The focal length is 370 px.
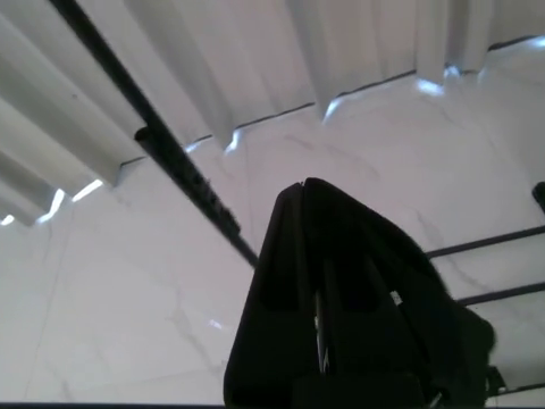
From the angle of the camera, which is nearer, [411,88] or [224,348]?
[224,348]

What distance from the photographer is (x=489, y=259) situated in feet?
3.144

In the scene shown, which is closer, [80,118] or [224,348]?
[224,348]

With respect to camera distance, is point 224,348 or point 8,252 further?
point 8,252

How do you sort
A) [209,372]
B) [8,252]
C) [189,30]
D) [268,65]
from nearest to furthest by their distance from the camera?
[209,372], [189,30], [268,65], [8,252]

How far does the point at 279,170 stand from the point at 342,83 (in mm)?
419

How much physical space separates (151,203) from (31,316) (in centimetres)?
58.6

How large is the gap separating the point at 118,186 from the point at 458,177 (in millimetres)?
1292

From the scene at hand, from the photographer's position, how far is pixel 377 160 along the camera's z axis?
1.235 metres

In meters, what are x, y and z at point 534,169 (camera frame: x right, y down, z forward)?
(0.757, -0.100, 1.053)

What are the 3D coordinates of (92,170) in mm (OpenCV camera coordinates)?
(-727, -135, 1492)

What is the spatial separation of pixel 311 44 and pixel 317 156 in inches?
14.85

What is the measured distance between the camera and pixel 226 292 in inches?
45.05

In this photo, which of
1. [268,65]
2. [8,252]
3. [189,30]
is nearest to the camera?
[189,30]

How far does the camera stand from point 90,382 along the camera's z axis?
44.10 inches

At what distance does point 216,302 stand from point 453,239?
71.8cm

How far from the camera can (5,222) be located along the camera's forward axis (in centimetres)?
166.3

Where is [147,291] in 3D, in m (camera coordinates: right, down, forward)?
(-0.420, 0.292, 1.237)

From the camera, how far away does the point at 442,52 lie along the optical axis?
4.071 ft

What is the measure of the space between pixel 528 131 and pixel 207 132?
3.685ft

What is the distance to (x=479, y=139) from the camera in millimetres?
1162

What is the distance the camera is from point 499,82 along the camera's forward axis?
4.106ft

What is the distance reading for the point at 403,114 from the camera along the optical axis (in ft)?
4.273
